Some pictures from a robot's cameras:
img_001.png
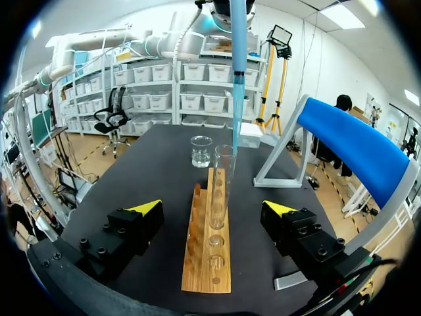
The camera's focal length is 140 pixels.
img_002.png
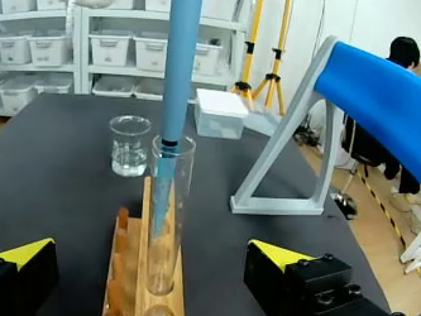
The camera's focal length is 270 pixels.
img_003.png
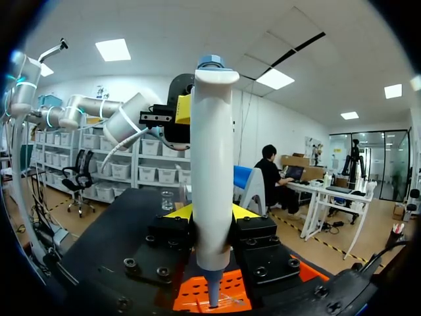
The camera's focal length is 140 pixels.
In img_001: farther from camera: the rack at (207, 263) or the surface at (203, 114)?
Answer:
the surface at (203, 114)
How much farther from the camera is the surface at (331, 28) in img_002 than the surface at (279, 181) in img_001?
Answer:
1843 mm
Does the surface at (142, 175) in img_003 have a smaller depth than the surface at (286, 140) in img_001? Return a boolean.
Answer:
false
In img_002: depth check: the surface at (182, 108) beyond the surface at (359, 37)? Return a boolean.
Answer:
false
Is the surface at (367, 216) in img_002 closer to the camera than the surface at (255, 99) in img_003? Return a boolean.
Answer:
true
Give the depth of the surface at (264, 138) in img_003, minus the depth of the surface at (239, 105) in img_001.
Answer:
3126 mm
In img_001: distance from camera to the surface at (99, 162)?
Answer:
1512 mm
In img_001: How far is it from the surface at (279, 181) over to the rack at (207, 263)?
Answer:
326 mm
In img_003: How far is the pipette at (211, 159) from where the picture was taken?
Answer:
72 mm
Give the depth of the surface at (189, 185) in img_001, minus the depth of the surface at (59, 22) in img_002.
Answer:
-1402 mm
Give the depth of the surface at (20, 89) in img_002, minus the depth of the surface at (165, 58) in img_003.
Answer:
-281 mm
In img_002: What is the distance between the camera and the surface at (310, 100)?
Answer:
318 mm
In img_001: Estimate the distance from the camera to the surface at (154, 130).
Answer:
654 mm
